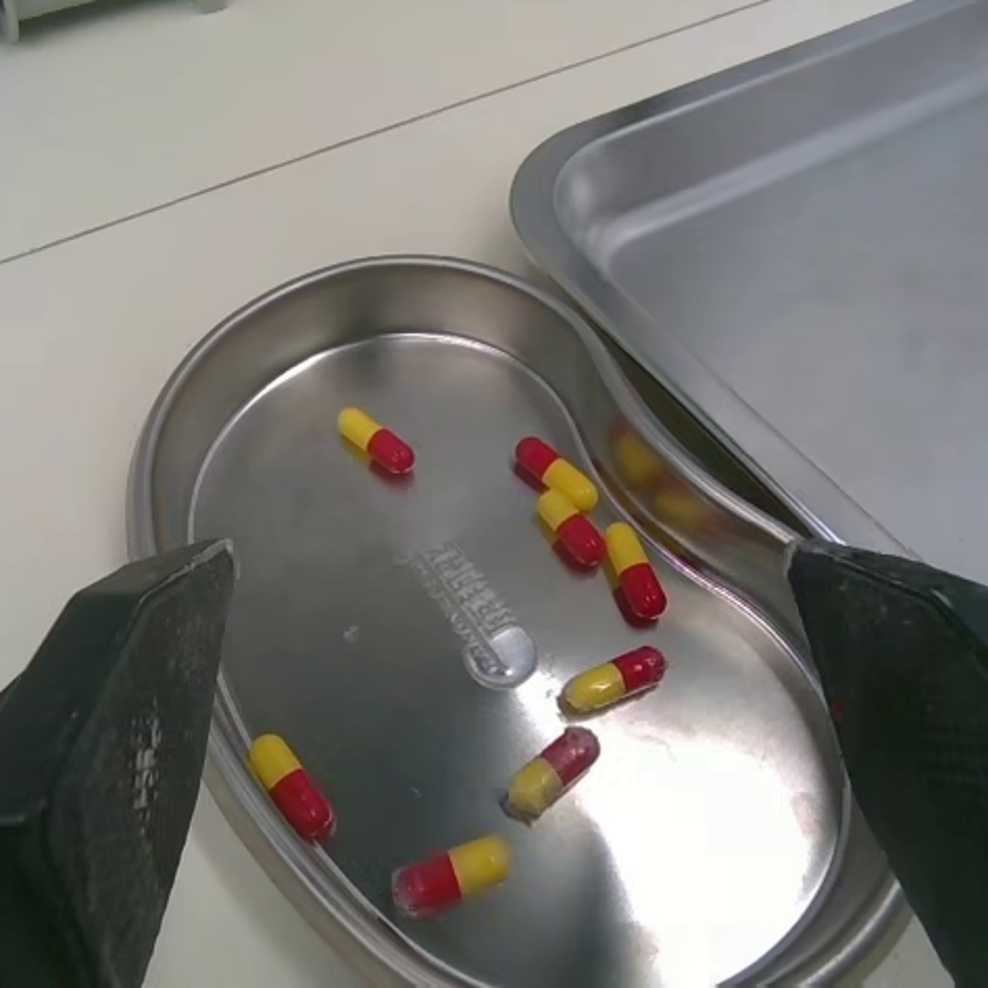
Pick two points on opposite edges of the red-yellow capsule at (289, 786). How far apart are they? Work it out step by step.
Physical size ≈ 2.1 cm
Edge pixels: (257, 741), (327, 837)
Apparent size = √((327 - 257)² + (837 - 741)²) = 119 px
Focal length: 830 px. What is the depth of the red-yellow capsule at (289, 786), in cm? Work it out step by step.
Distance from the camera = focal length · physical size / apparent size = 830 · 2.1 / 119 = 14.6 cm
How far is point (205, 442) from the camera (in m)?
0.18
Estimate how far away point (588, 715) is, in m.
0.16
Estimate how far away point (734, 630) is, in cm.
16.4
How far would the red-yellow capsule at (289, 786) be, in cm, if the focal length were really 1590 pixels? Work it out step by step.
Distance from the camera = focal length · physical size / apparent size = 1590 · 2.1 / 119 = 28.1 cm
